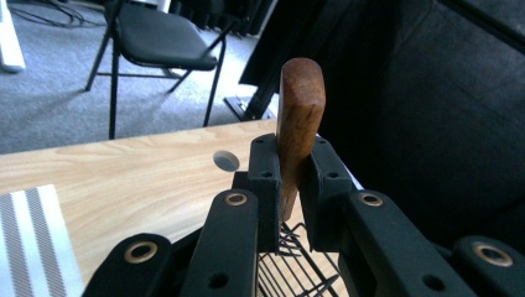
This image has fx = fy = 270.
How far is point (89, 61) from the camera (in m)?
1.398
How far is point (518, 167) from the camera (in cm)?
96.9
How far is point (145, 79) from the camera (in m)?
1.487
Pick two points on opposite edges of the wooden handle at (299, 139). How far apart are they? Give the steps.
Actual span: about 1.2 cm
Edges: (277, 138), (314, 141)
Span in pixels = sqrt((314 - 277)^2 + (141 - 138)^2) = 37 px
